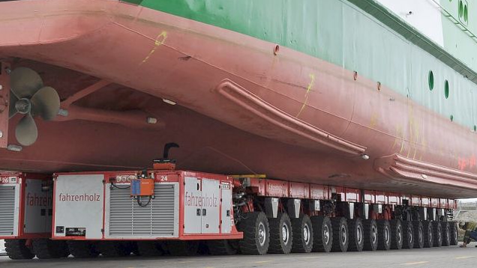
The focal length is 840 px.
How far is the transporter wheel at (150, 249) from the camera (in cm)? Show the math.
Edge pixels: (136, 249), (162, 249)
True size ≈ 36.5 cm
Apparent size = 162 − 136 = 26 px
Depth = focal length × true size / apparent size = 840 × 36.5 / 26 = 1179.2 cm
